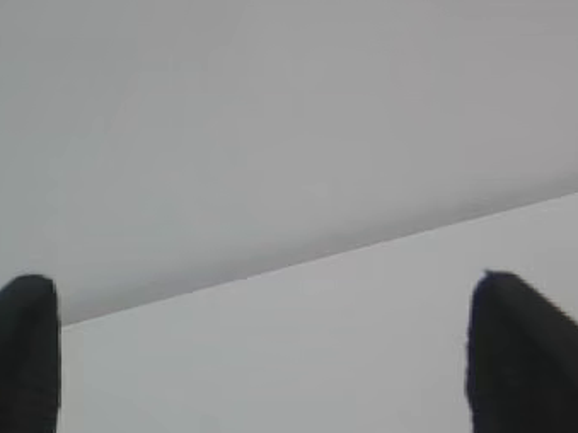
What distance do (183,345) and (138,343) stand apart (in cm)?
3.0

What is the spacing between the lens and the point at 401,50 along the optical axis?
537 millimetres

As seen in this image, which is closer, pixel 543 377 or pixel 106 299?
pixel 543 377

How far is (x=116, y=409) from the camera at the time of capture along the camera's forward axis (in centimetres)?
50.7

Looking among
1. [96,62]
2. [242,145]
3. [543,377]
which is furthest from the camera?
[242,145]

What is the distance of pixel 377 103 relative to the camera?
55.8 cm

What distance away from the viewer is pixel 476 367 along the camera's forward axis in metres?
0.119

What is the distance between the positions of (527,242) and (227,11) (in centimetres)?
26.1

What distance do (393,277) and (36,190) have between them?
0.793 feet

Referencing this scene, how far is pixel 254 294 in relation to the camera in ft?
1.909

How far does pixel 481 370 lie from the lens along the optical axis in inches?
4.64

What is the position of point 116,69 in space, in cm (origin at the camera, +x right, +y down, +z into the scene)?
(-10.4, -8.8, 49.4)

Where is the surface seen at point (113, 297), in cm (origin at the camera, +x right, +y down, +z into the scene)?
(-12.5, 5.7, 60.4)

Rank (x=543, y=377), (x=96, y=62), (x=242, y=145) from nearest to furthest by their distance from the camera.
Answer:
1. (x=543, y=377)
2. (x=96, y=62)
3. (x=242, y=145)

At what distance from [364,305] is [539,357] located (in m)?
0.458

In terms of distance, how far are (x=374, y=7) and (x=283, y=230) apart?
0.581 feet

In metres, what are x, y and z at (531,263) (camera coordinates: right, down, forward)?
(0.157, 0.029, 0.566)

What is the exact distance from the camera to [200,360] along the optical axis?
534 millimetres

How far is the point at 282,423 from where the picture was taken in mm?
479

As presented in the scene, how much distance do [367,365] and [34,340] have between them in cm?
41.4

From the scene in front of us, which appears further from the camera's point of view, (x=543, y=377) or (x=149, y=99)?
(x=149, y=99)

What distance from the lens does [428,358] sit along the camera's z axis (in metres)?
0.506
